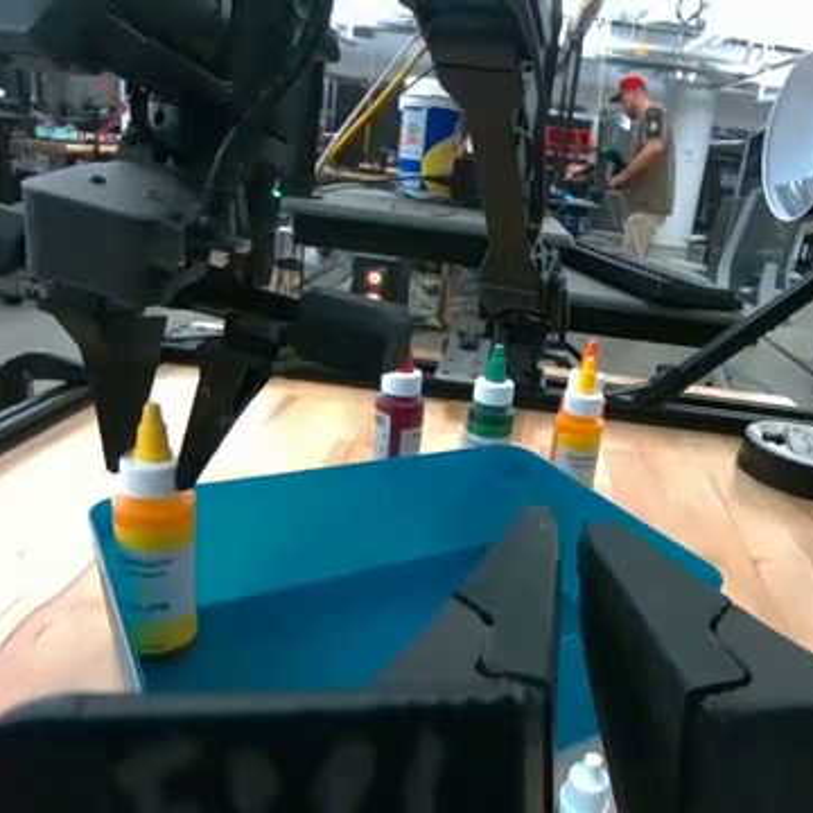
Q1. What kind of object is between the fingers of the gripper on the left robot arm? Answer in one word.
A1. Bottle

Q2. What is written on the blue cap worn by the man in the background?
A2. The man's cap is red, not blue, and no writing on it can be made out.

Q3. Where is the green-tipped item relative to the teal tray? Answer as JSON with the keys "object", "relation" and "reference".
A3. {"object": "green-tipped bottle", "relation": "behind", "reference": "teal tray"}

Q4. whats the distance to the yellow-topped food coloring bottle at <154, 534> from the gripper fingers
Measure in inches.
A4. approx. 12in

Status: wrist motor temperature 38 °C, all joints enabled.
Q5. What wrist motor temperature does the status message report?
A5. The status message reports a wrist motor temperature of 38 °C.

